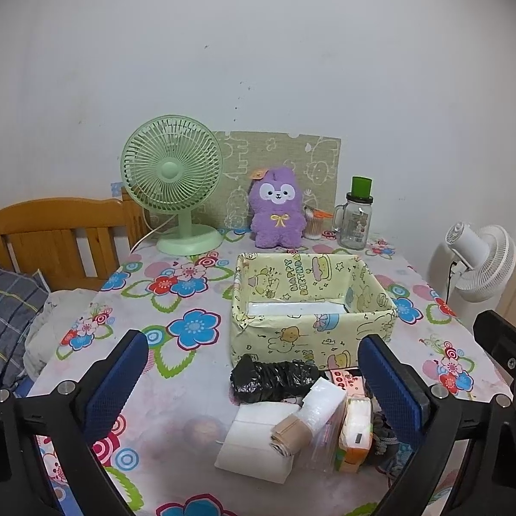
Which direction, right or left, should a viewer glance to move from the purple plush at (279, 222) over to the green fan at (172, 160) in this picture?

left

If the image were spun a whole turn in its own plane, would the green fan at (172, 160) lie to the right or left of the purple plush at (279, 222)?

left

